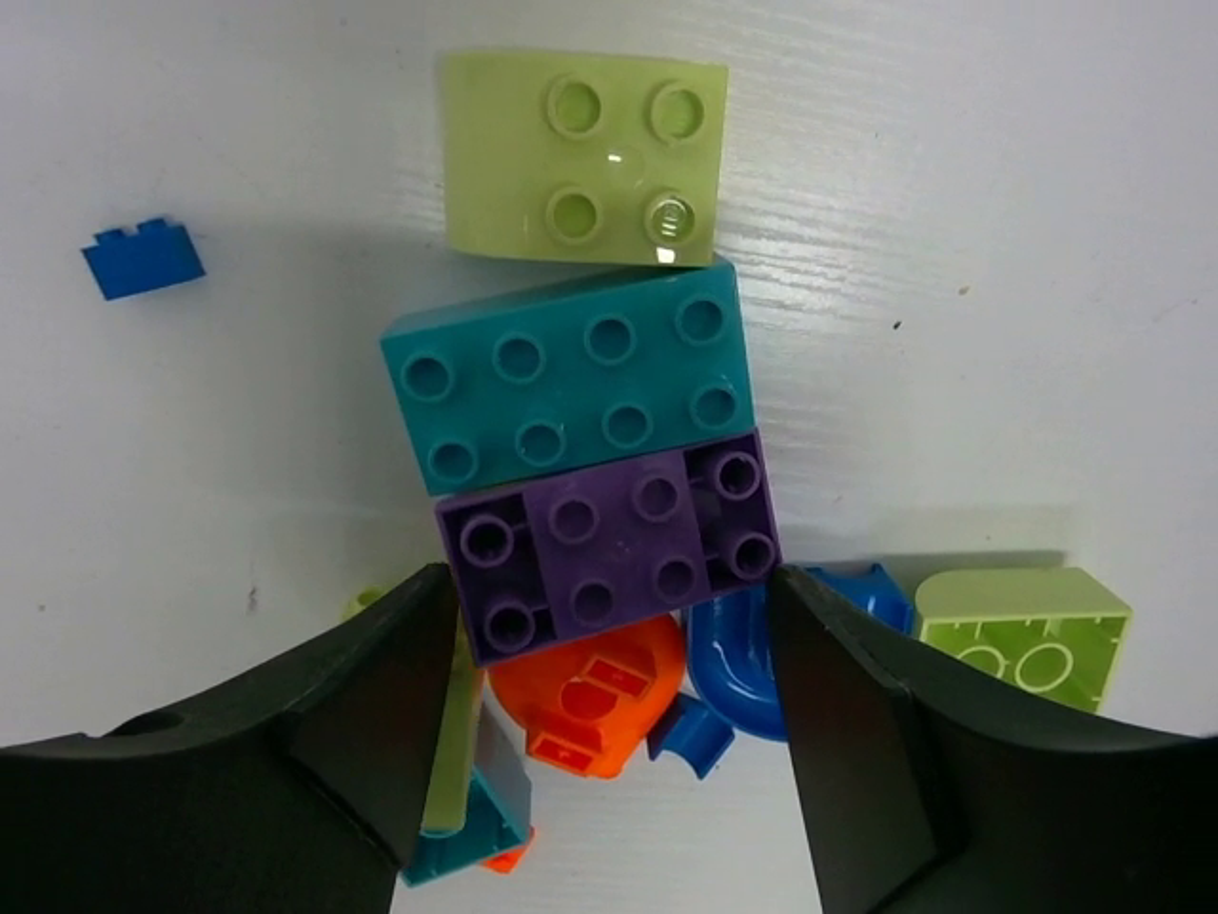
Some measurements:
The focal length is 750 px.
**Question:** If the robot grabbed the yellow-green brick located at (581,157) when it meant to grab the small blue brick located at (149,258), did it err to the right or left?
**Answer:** Right

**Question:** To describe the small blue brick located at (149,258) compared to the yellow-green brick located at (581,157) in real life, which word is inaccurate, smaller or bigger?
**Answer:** Bigger

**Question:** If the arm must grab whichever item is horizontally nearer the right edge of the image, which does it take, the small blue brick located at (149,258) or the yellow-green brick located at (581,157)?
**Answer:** The yellow-green brick

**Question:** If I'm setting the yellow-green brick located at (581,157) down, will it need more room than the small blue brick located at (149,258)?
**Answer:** Yes

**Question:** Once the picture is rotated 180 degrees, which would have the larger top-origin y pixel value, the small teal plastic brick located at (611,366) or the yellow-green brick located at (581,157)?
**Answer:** The yellow-green brick

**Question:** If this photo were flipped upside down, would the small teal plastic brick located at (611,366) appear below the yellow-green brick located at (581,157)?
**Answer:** No

